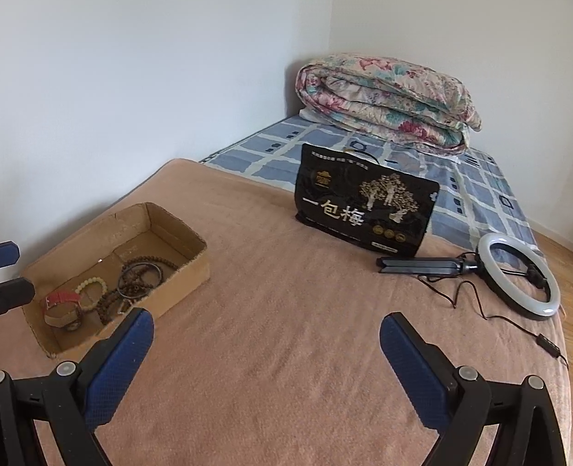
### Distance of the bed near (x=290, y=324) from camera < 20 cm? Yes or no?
no

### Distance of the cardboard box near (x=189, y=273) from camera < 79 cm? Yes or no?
yes

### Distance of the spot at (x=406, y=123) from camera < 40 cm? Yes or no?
no

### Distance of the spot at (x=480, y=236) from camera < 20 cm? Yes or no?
no

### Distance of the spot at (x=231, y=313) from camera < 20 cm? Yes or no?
no

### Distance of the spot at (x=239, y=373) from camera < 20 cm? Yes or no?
no

